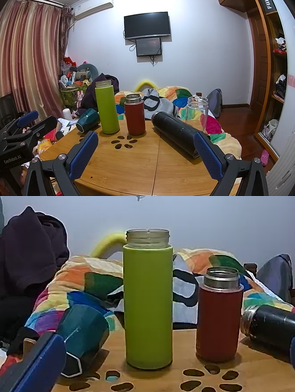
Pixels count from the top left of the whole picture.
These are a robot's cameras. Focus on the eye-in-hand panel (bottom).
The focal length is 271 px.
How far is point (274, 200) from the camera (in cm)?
203.3
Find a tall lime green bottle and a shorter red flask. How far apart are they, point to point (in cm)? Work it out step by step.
Tall lime green bottle: pixel (147, 298), depth ≈ 31.7 cm
Shorter red flask: pixel (219, 316), depth ≈ 34.2 cm
Gap in the image plane ≈ 9.4 cm
Depth gap = 34.2 - 31.7 = 2.5 cm
Total distance = sqrt(gap in the image plane^2 + depth gap^2) = sqrt(9.4^2 + 2.5^2) = 9.7 cm
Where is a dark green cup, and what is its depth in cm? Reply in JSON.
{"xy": [82, 337], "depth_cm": 30.7}
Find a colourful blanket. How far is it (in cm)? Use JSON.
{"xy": [90, 280], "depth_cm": 89.2}
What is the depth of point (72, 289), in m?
0.825
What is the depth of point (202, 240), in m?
2.000
